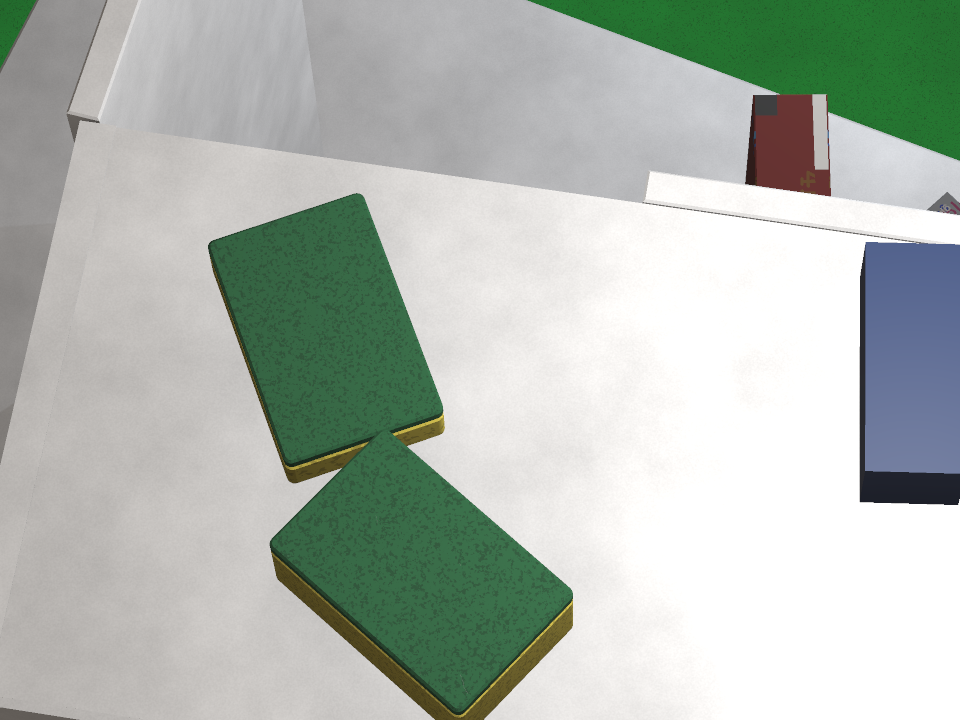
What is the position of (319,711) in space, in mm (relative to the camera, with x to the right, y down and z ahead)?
(-60, 132, 1481)

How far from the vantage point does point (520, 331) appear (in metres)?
1.538

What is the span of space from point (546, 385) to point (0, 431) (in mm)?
651

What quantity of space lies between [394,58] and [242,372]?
68.4 cm

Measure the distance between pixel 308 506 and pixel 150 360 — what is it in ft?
0.349

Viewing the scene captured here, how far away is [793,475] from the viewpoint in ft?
4.961

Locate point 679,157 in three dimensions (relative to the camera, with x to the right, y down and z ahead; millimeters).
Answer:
(109, -111, 2166)

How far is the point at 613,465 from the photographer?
59.66 inches

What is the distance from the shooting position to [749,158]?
2.021 meters

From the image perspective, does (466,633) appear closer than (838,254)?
Yes

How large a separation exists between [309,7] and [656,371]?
0.725 metres

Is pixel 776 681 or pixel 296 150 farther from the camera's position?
pixel 296 150

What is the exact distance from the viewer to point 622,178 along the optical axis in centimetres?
216.2

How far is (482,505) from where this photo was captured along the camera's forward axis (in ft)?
4.955

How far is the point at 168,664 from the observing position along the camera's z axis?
148.9 centimetres

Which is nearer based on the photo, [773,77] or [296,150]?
[296,150]

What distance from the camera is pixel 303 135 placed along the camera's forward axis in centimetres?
202.1

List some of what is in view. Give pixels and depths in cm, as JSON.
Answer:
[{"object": "sponge", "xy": [422, 582], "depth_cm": 145.9}]
